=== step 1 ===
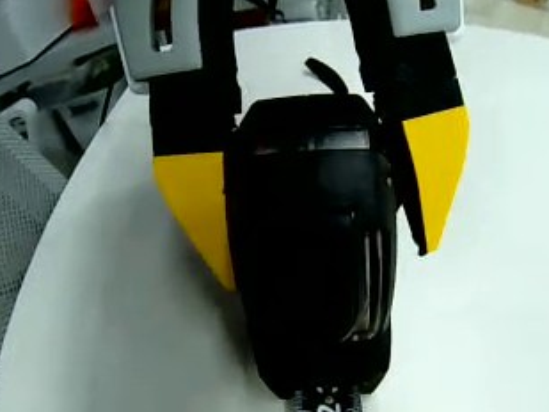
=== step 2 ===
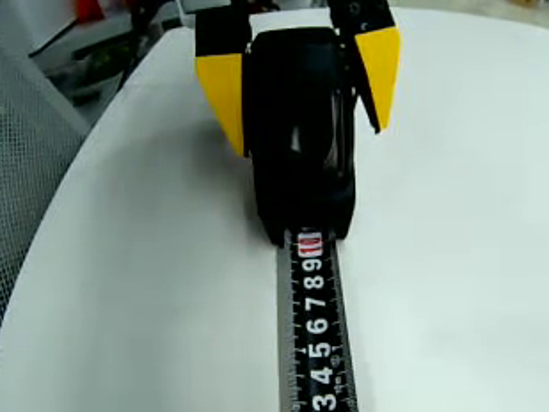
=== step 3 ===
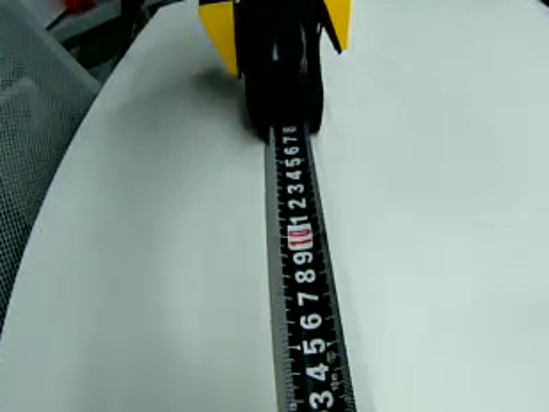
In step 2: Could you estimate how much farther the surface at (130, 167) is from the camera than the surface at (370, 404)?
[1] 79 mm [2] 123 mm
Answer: [2] 123 mm
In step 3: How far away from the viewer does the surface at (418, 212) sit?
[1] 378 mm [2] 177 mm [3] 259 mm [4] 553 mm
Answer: [2] 177 mm
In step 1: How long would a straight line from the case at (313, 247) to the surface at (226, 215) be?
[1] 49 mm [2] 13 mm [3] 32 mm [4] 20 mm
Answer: [3] 32 mm
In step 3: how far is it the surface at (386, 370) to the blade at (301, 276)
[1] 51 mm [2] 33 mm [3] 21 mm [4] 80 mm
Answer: [1] 51 mm
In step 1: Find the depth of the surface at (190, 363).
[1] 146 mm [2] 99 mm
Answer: [1] 146 mm
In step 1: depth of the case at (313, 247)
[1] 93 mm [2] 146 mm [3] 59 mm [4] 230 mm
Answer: [1] 93 mm
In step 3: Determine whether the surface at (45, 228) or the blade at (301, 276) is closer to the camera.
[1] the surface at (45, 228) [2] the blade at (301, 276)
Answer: [2] the blade at (301, 276)
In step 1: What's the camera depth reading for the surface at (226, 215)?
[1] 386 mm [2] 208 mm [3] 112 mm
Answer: [3] 112 mm
